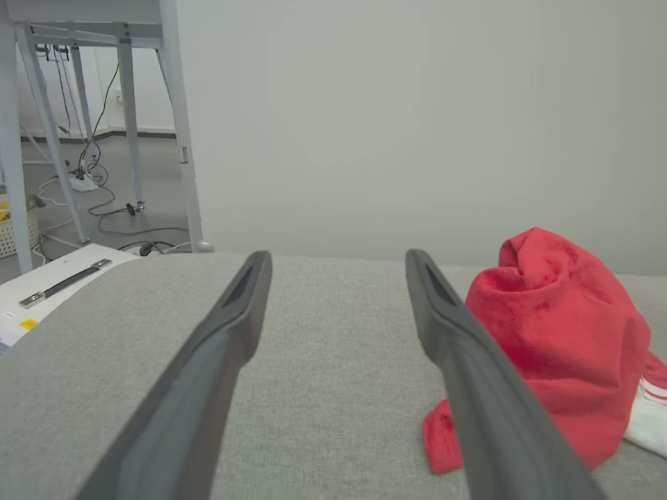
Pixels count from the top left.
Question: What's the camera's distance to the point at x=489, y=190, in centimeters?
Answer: about 65.0 cm

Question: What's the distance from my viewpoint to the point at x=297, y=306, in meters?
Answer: about 0.378 m

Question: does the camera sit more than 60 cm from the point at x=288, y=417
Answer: no

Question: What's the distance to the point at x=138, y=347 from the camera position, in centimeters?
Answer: about 31.7 cm

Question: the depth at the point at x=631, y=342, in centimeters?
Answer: about 26.0 cm

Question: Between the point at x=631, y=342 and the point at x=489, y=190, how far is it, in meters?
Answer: about 0.437 m

